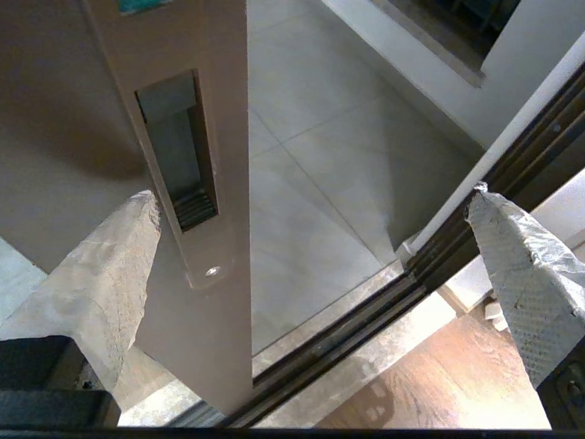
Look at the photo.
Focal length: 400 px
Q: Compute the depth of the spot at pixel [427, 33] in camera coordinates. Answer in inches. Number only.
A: 54
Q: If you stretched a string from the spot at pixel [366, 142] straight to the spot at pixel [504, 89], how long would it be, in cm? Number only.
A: 47
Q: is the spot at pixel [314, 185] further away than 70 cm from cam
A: yes
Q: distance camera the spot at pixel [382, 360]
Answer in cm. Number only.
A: 109
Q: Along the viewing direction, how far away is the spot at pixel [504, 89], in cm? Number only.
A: 129
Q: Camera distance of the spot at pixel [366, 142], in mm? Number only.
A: 1480
